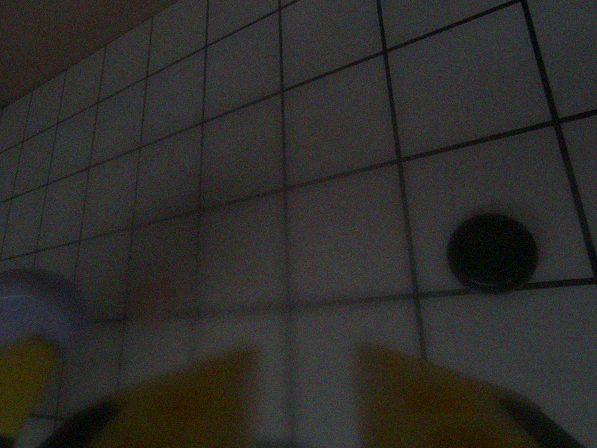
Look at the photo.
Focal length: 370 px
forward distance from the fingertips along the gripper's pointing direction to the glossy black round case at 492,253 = 4.7 in
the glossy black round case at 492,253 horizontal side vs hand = Right
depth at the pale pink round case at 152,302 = 13.5 in
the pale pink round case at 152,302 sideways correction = Left 5.5 in
